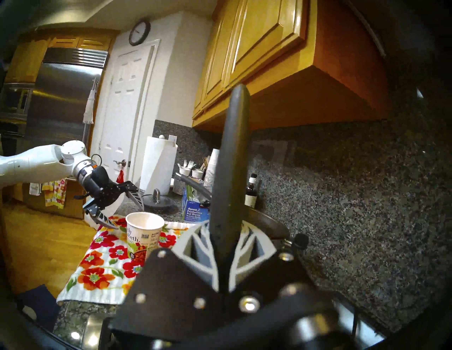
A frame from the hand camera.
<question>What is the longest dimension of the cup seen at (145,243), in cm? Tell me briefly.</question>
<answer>I'd guess 11.6 centimeters.</answer>
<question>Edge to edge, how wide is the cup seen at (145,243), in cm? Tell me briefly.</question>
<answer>Approximately 7.2 centimeters.</answer>
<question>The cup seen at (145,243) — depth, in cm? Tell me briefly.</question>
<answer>That's 36.3 centimeters.</answer>
